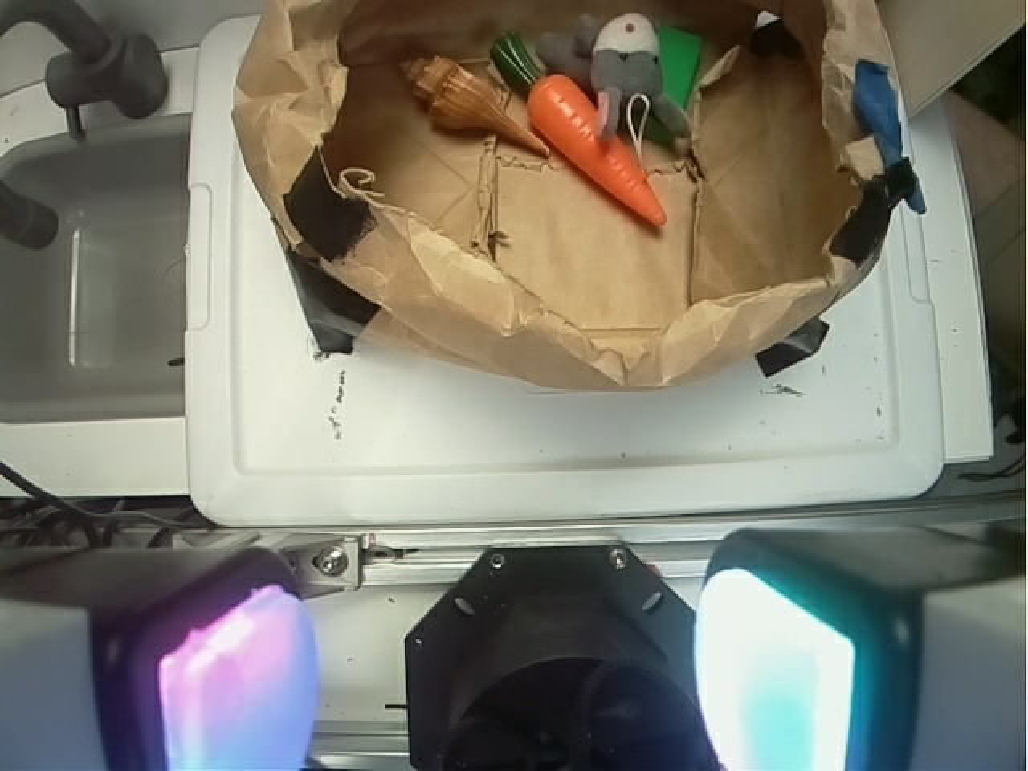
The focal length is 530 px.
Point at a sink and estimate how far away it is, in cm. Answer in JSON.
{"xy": [89, 305], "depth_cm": 37.0}
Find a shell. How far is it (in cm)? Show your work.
Location: (466, 97)
Edge pixels: (404, 73), (545, 144)
Span in pixels = √((545 − 404)² + (144 − 73)²) = 158 px
Physical span ≈ 8.2 cm
Distance = focal length × physical span / span in pixels = 530 × 8.2 / 158 = 27.5 cm
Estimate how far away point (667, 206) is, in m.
0.277
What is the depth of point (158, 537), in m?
0.304
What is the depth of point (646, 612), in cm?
26.8
